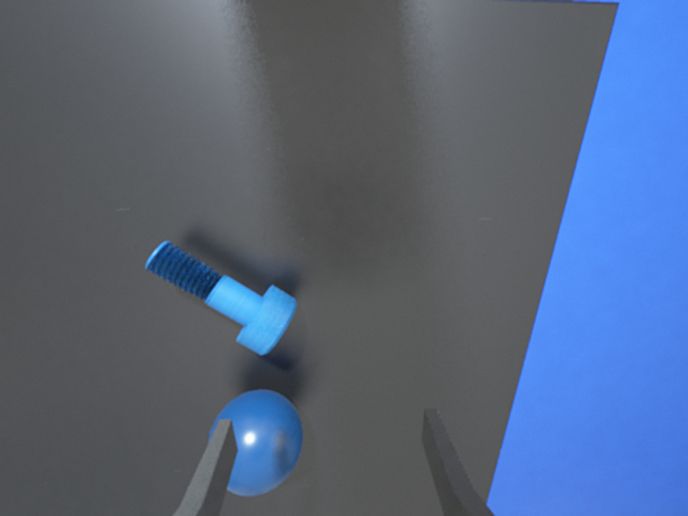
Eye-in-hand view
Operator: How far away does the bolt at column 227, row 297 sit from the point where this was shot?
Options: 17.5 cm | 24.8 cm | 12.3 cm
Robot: 17.5 cm
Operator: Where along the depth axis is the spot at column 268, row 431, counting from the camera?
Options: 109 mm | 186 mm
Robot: 186 mm
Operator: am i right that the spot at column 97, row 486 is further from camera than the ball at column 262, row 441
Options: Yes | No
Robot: Yes
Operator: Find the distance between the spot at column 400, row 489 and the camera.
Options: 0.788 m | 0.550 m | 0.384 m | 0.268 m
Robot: 0.268 m
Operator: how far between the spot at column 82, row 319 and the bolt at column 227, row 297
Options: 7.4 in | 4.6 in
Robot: 4.6 in
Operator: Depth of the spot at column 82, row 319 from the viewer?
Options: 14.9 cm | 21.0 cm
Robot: 21.0 cm
